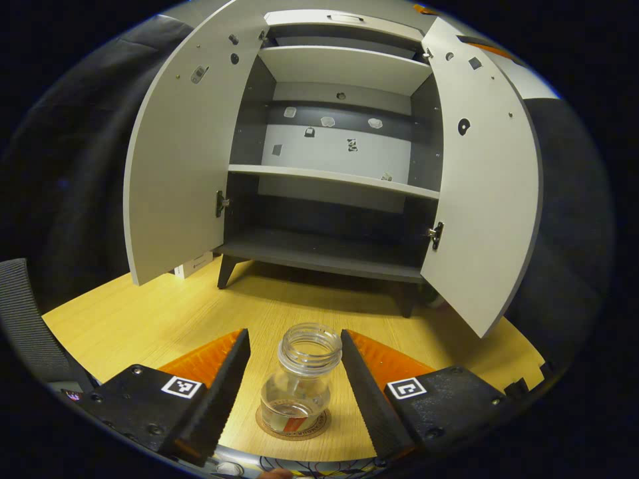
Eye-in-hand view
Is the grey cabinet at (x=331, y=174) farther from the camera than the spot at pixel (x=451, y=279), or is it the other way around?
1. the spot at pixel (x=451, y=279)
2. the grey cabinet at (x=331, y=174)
2.
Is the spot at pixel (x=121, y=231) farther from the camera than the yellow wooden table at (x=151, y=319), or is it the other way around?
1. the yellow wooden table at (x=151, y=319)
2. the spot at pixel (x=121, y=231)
2.
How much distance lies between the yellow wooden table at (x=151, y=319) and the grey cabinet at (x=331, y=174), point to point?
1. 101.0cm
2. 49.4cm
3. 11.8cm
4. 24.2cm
2.
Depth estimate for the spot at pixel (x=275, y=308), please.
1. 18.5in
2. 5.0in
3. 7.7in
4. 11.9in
1.
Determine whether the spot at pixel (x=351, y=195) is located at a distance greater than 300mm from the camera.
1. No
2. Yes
2.
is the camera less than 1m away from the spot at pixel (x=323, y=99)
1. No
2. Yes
2.
